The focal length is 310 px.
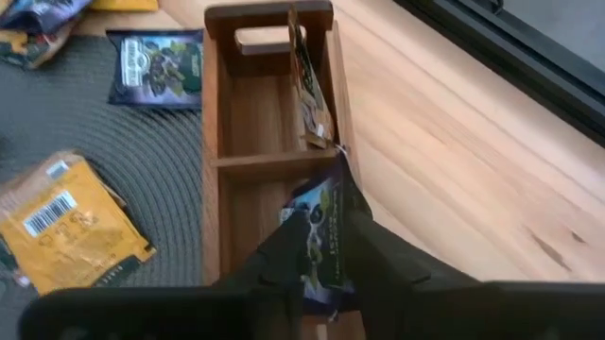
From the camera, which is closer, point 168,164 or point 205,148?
point 205,148

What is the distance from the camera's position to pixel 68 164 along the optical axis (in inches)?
7.64

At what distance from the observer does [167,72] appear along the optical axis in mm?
209

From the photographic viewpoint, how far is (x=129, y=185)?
203 mm

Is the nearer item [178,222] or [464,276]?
[464,276]

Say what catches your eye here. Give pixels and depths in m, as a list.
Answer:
- dark tea packet [319,237]: 0.127 m

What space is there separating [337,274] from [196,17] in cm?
22.7

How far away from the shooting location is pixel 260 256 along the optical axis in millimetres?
70

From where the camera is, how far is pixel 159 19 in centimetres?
24.2

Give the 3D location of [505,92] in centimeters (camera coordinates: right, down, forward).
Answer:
(14.7, -5.7, 21.6)

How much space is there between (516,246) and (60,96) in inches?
12.88

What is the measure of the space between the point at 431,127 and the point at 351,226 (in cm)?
14.1

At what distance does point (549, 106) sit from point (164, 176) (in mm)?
267

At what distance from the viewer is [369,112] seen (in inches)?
8.44

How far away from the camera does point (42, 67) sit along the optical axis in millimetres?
230

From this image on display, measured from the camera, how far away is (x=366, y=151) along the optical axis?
206 millimetres

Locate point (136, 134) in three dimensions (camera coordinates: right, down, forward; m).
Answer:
(-0.114, -0.026, 0.213)

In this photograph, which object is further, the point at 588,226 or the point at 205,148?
the point at 588,226
